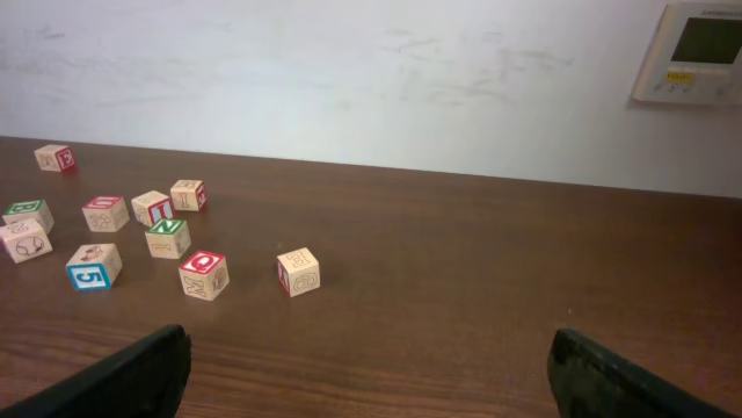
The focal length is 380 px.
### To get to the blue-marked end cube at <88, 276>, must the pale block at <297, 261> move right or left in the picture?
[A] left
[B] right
A

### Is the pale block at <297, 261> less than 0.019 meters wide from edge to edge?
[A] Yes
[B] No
B

